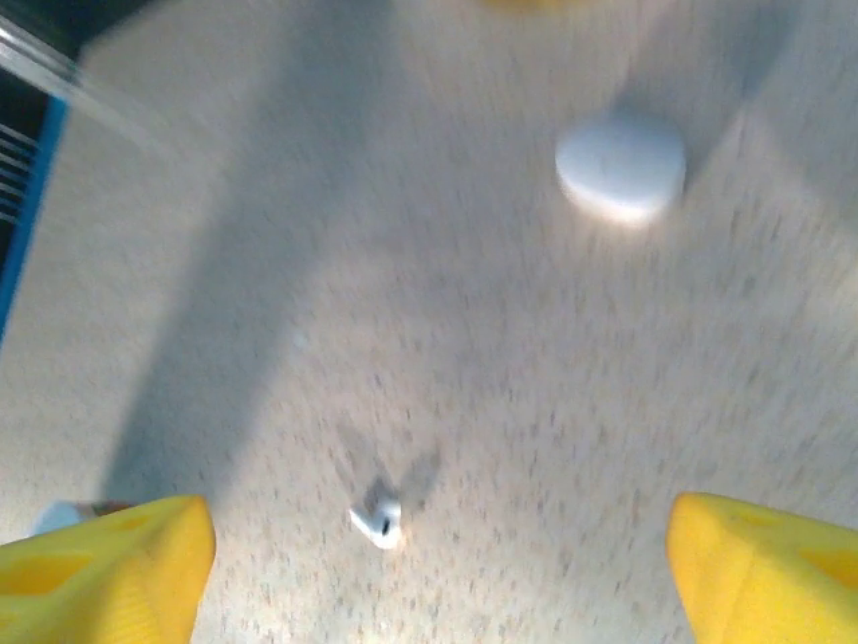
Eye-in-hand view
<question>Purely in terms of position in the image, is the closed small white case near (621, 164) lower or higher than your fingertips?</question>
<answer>Higher.</answer>
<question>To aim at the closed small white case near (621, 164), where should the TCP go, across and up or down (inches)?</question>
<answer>Right: 3.2 inches; up: 1.4 inches.</answer>
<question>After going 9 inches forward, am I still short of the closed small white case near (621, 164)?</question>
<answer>No.</answer>
